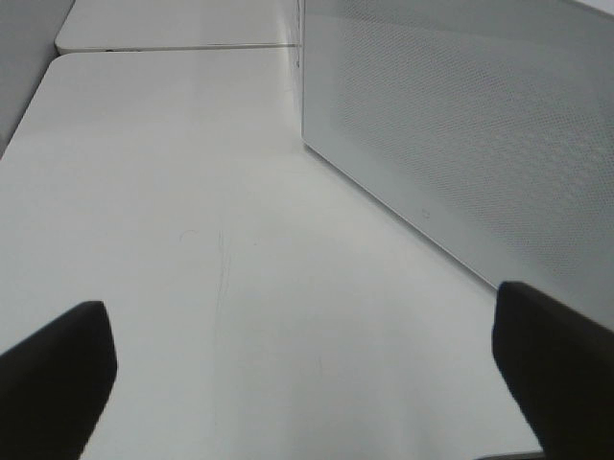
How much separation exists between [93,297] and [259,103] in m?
0.321

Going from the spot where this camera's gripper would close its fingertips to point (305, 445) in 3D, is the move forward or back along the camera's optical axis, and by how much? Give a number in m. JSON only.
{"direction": "forward", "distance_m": 0.223}

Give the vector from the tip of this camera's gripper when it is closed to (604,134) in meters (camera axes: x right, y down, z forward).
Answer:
(0.176, -0.076, 0.160)

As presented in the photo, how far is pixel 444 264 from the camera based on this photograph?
0.452 meters

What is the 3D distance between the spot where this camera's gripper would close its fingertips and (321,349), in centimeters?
28.6

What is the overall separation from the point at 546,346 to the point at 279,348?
31.5 cm

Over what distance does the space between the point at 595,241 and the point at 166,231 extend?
36.8cm

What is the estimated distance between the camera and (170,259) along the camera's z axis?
1.487 feet

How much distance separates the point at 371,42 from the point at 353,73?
1.56 inches

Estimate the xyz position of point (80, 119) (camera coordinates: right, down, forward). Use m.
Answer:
(-0.279, -0.112, 0.593)

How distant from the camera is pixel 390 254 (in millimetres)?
460

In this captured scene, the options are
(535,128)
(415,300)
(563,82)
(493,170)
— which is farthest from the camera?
(415,300)

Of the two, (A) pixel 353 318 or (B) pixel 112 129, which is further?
(B) pixel 112 129

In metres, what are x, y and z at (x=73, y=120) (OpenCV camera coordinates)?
(-0.287, -0.110, 0.591)

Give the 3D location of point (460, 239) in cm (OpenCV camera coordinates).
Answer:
(14.0, 2.7, 42.7)

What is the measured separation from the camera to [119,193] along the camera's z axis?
1.672 ft

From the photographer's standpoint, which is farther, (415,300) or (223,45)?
(223,45)

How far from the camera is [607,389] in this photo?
0.081m

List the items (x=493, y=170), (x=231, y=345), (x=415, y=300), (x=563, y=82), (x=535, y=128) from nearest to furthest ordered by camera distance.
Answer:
(x=563, y=82)
(x=535, y=128)
(x=493, y=170)
(x=231, y=345)
(x=415, y=300)

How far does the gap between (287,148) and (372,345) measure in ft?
0.860

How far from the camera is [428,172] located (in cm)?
41.5

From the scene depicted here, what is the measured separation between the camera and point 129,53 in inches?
27.49

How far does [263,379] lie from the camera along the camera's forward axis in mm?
376

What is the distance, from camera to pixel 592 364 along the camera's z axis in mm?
85

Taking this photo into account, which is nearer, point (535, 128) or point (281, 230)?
point (535, 128)

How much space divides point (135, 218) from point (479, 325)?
344 millimetres

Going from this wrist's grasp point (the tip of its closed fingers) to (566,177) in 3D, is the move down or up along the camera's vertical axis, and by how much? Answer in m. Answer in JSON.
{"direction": "up", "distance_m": 0.052}
